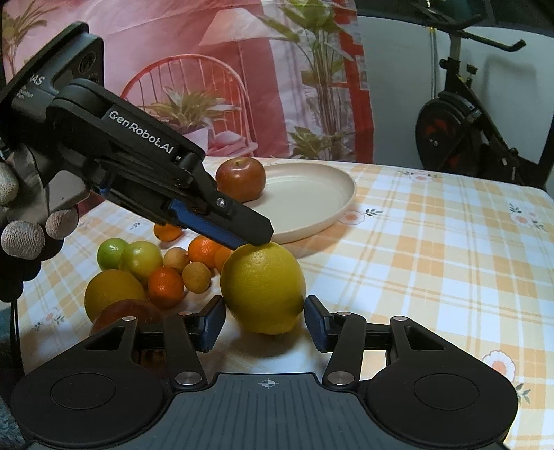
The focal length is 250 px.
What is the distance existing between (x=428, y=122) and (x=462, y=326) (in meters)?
1.312

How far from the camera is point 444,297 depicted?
161 millimetres

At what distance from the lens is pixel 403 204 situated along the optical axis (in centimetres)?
27.8

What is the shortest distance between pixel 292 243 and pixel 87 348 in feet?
0.706

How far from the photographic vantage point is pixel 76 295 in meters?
0.254

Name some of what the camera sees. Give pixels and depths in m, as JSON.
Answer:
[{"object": "checked tablecloth", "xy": [433, 259], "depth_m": 0.195}]

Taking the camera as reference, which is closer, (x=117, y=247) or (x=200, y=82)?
(x=117, y=247)

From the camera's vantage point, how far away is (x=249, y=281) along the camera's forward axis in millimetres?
129

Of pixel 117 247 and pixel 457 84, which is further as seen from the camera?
pixel 457 84

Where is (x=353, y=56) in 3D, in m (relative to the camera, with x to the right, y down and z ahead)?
(0.328, -0.689, 0.735)

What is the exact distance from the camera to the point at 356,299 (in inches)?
7.22

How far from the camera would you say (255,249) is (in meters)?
0.139

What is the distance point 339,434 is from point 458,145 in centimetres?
130.1

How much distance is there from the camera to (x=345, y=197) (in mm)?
290

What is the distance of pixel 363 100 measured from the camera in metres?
0.836

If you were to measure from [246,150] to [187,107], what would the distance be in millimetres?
239

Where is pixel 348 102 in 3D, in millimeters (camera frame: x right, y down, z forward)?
(312, -520, 825)

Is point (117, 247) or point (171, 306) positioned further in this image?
point (117, 247)
